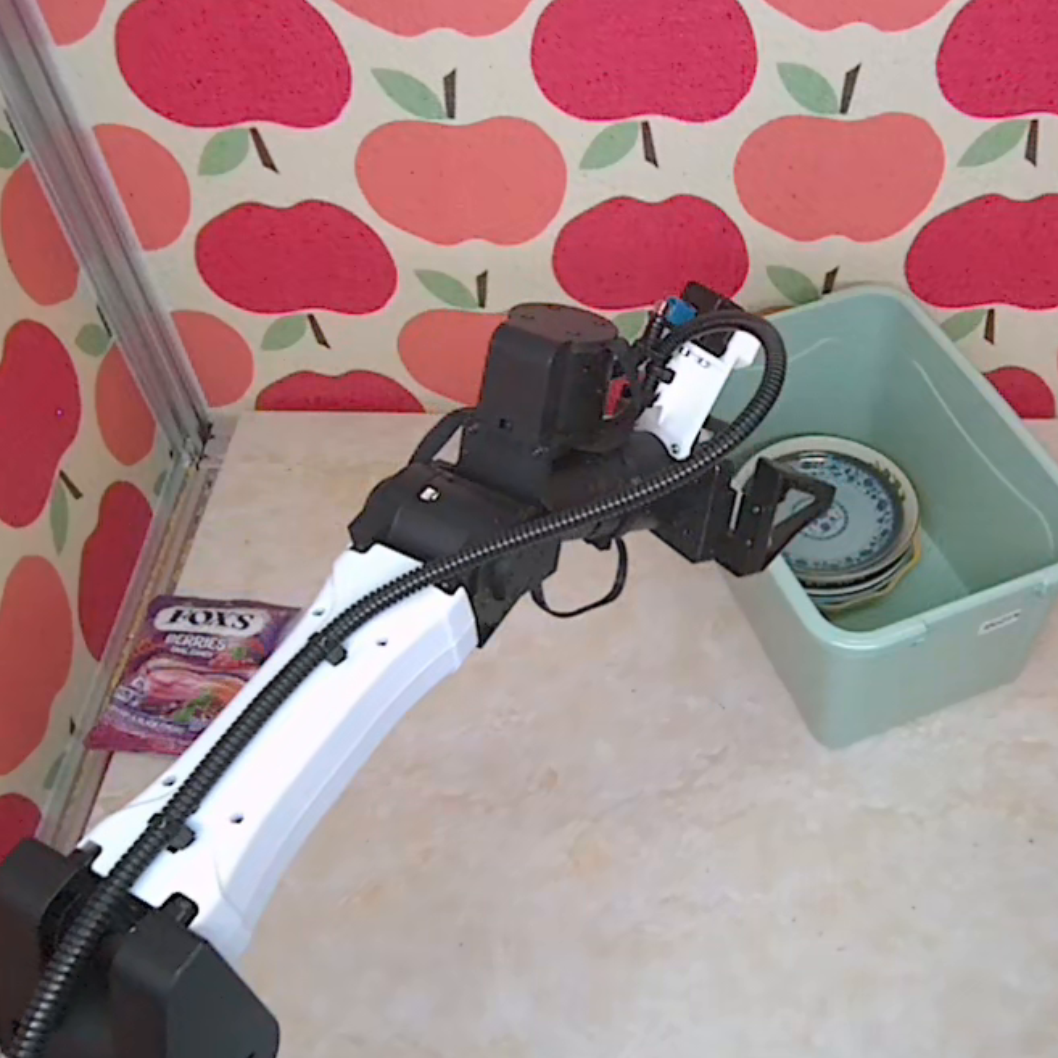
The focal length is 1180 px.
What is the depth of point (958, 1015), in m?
0.860
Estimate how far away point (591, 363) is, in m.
0.585
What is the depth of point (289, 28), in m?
0.956
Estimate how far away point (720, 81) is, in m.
1.000
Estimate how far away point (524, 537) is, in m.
0.517
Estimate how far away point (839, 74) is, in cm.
99.1
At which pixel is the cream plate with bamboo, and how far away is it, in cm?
(892, 580), 107.3 cm
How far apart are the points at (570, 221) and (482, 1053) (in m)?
0.713
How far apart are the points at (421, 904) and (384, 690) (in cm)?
46.7
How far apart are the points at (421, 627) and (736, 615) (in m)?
0.584
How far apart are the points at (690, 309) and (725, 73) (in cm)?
44.2
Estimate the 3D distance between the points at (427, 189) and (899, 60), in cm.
42.9
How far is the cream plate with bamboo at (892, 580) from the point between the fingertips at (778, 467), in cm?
35.7
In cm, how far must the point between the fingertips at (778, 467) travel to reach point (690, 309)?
14.6
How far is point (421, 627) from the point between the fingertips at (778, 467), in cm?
30.3
